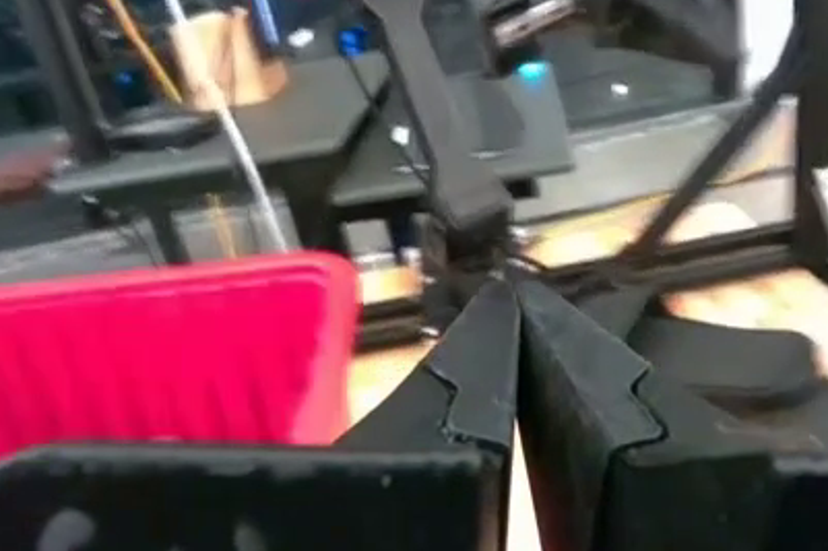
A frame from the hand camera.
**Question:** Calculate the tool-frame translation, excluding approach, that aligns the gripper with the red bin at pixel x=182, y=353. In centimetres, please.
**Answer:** 21.0 centimetres left; 22.3 centimetres down

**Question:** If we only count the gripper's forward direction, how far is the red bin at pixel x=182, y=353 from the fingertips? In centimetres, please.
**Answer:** ~32.4 centimetres

